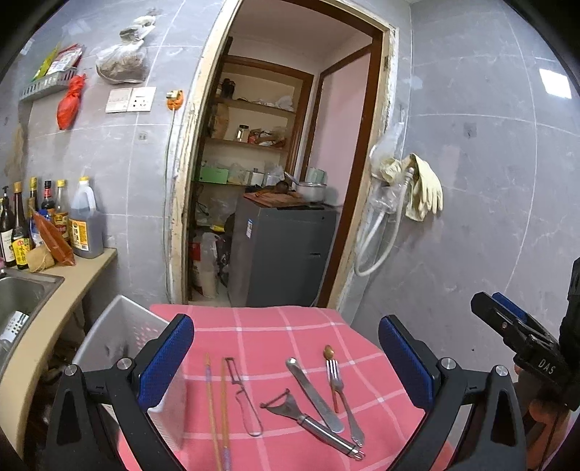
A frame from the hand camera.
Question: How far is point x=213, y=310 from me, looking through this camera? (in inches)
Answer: About 18.3 inches

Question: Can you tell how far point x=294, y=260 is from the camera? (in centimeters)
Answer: About 129.8 centimeters

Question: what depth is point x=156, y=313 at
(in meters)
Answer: About 0.409 meters

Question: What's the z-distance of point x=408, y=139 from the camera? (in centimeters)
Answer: About 76.8 centimeters

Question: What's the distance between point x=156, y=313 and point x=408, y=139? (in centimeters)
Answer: About 107.9 centimeters

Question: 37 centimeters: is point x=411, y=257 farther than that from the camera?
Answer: Yes

